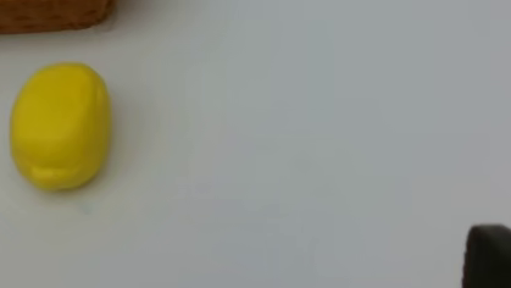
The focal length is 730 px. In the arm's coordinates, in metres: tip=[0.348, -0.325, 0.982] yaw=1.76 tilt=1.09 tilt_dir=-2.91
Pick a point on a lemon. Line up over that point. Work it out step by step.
Lemon: pixel (60, 120)
Spot straight below the gripper: below the image
Gap right in the image ≈ -0.086 m
Gap up in the image ≈ 0.202 m
Image right, in the arm's axes = (cos(yaw), sin(yaw)) = (cos(1.76), sin(1.76)) = (-0.188, 0.982)
Image up, in the arm's axes = (-sin(yaw), cos(yaw)) = (-0.982, -0.188)
Move = gap right × image right + gap up × image up = -0.086 × (-0.188, 0.982) + 0.202 × (-0.982, -0.188) = (-0.182, -0.122) m
New position = tip + move = (0.348, -0.325) + (-0.182, -0.122) = (0.166, -0.447) m
Length of the move = √((-0.182)² + (-0.122)²) = 0.219 m
Lined up to begin with (within 0.02 m)? 0.219 ≥ 0.02, so no
